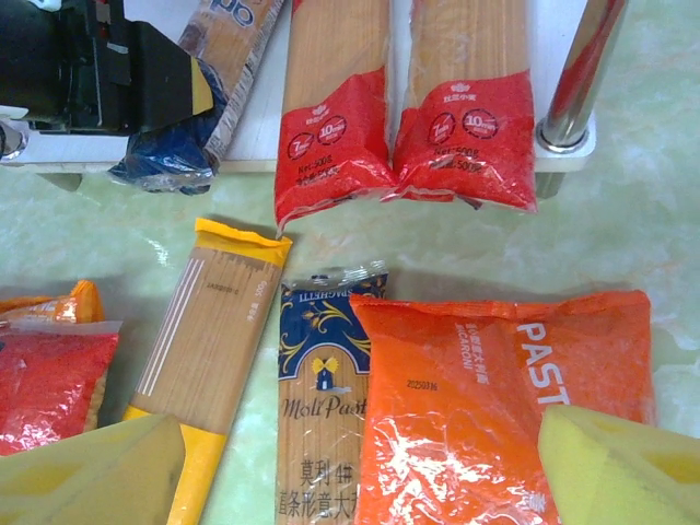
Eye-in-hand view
In the OpenGL convention, where the camera looks down the negative z axis, which object has a z value nearer to zero, the yellow pack at 213,328 or the shiny shelf leg at 574,77? The shiny shelf leg
Were both items moved onto the same ray from the camera without changing their distances, which would be the occluded one, the shiny shelf leg at 574,77 or the yellow pack at 213,328? The yellow pack
For a person standing where the camera is and facing the same way, which hand, left or right, is nearer to the shiny shelf leg at 574,77? Right
Relative to the shiny shelf leg at 574,77, is the camera's pointing error a leftward one? Yes
If you covered the half of the photo that doesn't show the yellow pack at 213,328, which half would stay visible, left or right? Left
To come at the yellow pack at 213,328 from its side facing the gripper, should you approach it from its left or right, in the camera's view? Right
